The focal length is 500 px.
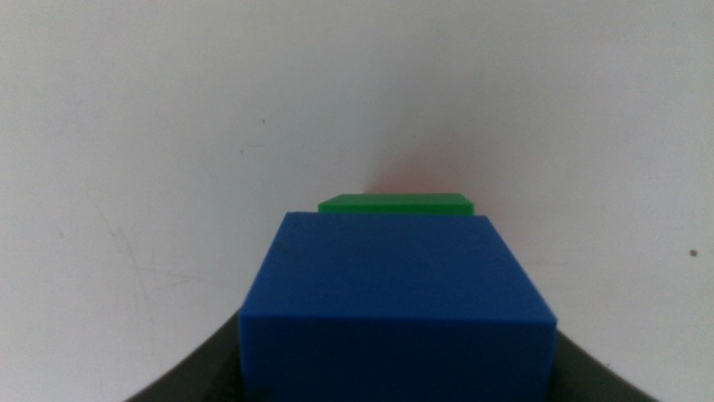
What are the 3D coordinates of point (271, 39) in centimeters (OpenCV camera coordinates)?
(-4.0, -8.3, 25.7)

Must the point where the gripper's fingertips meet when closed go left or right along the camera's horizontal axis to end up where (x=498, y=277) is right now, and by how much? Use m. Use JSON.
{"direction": "right", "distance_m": 0.024}

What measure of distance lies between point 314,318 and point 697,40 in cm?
25.1

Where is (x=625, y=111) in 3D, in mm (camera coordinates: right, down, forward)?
(133, -45, 245)

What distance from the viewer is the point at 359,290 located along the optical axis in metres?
0.10

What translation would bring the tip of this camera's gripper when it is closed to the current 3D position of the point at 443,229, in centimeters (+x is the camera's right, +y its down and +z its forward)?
(1.8, -2.5, 1.9)

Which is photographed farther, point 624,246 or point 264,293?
point 624,246

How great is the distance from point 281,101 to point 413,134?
2.72 inches

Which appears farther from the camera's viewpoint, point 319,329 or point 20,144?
point 20,144

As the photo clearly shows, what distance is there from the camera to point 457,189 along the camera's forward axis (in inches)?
9.91

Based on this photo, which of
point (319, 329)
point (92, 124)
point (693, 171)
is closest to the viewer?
point (319, 329)

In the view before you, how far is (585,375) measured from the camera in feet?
0.27

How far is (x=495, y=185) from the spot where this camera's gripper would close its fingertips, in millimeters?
152

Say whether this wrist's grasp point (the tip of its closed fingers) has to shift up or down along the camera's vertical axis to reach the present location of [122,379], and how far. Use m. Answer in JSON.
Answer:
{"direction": "down", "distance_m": 0.061}

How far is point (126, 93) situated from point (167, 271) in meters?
0.10

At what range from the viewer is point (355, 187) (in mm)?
256

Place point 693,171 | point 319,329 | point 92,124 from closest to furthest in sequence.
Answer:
point 319,329, point 693,171, point 92,124

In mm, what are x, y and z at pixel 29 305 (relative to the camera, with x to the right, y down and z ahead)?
(-171, 54, 270)

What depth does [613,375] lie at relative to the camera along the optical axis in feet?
0.28

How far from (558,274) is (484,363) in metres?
0.18

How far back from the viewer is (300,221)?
0.14 m

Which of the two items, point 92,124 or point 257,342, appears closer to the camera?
point 257,342

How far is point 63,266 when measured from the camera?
0.878ft

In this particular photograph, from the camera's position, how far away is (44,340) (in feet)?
0.89

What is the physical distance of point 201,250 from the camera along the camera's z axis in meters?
0.26

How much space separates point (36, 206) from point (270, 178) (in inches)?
4.94
